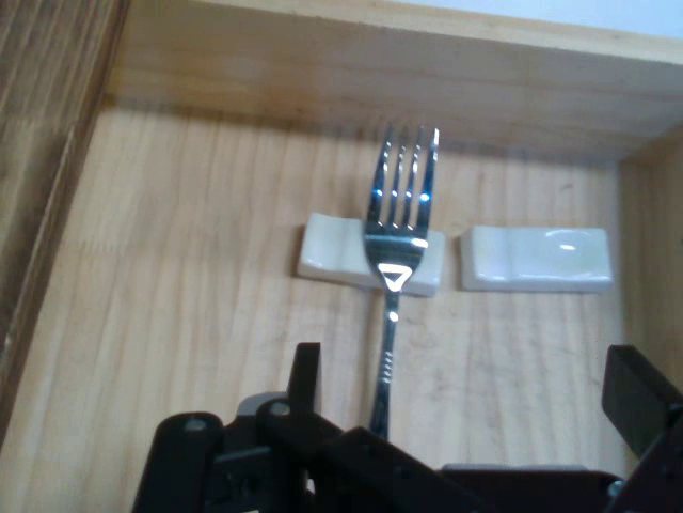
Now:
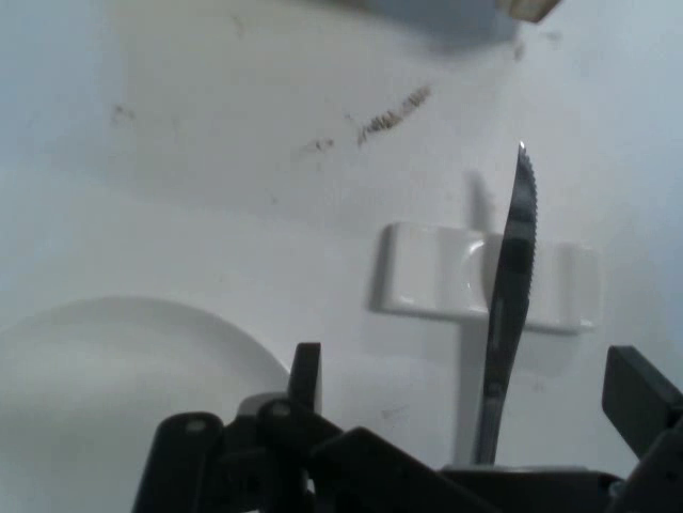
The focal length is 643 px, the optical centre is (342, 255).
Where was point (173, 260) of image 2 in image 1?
out of view
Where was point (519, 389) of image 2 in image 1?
out of view
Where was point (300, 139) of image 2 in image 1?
out of view
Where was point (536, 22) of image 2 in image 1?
out of view
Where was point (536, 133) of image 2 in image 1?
out of view
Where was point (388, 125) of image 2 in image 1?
out of view
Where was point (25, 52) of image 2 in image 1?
out of view
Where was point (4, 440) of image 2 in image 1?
out of view
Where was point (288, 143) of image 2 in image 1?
out of view
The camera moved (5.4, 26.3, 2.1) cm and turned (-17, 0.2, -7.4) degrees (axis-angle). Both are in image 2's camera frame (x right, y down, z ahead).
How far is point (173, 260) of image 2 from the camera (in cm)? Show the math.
In image 1: out of view, so can't triangulate
Depth by eye ≈ 31.2 cm
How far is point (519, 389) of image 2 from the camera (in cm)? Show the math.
In image 1: out of view, so can't triangulate
Depth by eye ≈ 32.3 cm
